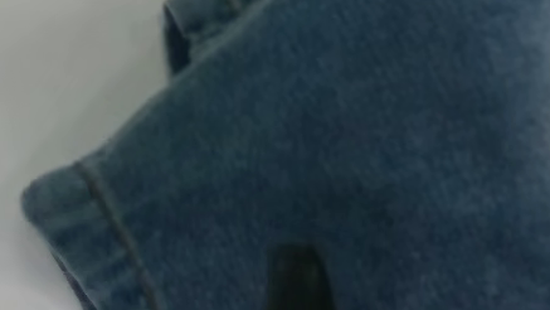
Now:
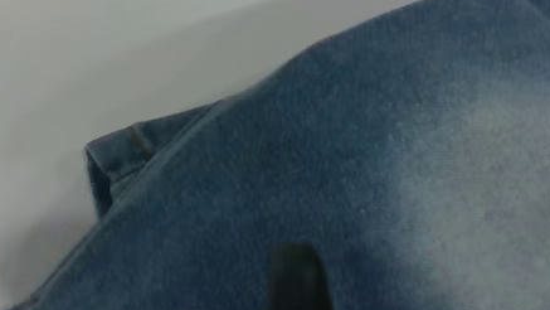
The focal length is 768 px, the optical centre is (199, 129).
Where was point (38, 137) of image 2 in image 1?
[108, 4]
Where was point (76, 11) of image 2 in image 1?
out of view
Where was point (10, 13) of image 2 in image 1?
out of view
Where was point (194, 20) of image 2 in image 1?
out of view
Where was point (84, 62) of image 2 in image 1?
out of view
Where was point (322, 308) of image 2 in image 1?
on the gripper
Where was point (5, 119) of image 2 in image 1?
out of view
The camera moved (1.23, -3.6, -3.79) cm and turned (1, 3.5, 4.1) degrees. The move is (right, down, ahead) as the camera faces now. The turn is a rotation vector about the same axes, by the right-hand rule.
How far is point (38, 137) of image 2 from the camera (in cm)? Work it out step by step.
Match in image 1: (108, 4)
Lens distortion: small
With the camera's turn undone = (108, 4) rotated by (-1, -3.5, -4.1) degrees = (52, 25)
Parallax in y = 25 - 137 = -112 px
Pixels from centre = 25 - 129 = -104 px
Depth = (focal length * move down - pixels from centre * move ahead) / parallax = (768 * (-3.6) - (-104) * (-3.79)) / (-112) = (-2764.8 - 394.16) / (-112) = -3158.96 / (-112) = 28.2 cm
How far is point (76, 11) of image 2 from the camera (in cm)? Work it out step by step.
Match in image 1: out of view, so can't triangulate
Depth ~ 29.4 cm
